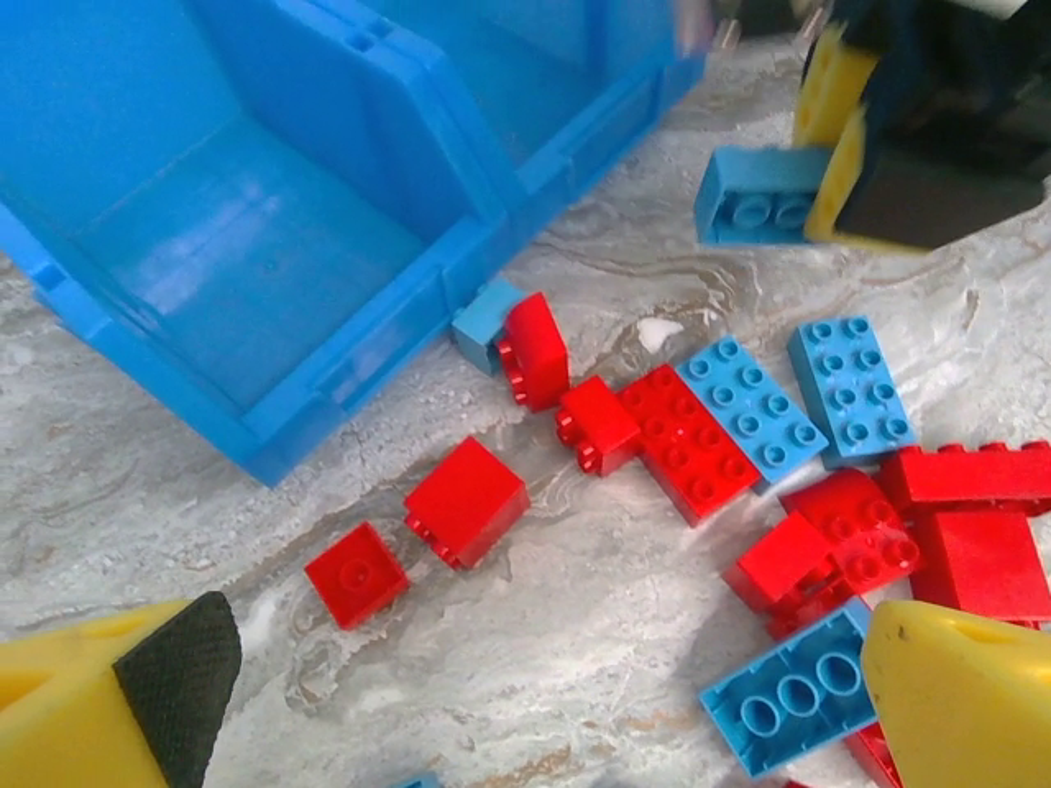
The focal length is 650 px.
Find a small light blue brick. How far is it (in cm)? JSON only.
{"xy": [841, 368], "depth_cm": 27.3}
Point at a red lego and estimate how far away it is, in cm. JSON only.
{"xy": [472, 496], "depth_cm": 25.2}
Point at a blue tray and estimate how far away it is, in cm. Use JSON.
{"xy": [260, 196], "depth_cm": 36.7}
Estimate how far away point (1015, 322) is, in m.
0.299
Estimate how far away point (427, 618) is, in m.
0.265
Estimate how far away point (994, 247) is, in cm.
31.7
